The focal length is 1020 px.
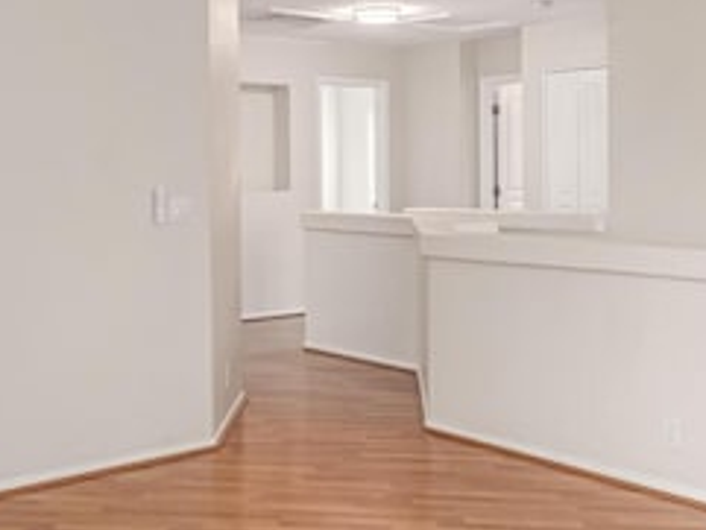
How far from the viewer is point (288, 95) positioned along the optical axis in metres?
9.02

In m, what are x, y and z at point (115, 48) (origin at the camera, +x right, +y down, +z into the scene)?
(-1.05, -0.96, 4.35)

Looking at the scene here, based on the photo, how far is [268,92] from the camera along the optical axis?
903 centimetres

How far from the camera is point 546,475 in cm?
468

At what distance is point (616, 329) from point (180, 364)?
194cm

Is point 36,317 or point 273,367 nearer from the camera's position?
point 36,317

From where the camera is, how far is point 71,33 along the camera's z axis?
418 centimetres

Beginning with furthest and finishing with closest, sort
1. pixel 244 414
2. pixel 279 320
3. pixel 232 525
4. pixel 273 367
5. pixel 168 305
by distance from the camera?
pixel 279 320, pixel 273 367, pixel 244 414, pixel 168 305, pixel 232 525

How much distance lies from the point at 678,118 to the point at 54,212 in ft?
13.0

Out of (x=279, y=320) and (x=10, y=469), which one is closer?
(x=10, y=469)

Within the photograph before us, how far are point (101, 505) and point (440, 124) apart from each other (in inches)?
251

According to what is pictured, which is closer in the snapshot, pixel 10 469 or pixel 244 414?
pixel 10 469

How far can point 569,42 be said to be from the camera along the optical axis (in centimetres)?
817

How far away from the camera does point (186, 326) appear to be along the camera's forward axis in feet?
15.5

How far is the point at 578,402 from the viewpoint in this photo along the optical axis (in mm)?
4746

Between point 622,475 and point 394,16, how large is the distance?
13.5ft

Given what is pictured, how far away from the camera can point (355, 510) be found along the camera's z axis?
13.5 ft

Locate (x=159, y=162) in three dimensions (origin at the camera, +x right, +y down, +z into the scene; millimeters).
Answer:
(-888, -470, 4569)

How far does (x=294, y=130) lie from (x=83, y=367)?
4997 mm

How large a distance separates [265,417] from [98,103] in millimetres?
2068

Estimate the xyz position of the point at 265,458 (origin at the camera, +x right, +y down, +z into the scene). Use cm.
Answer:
(-42, 89, 479)

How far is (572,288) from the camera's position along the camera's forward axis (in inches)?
186

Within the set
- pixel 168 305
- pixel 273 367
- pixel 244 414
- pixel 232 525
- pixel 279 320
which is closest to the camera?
pixel 232 525
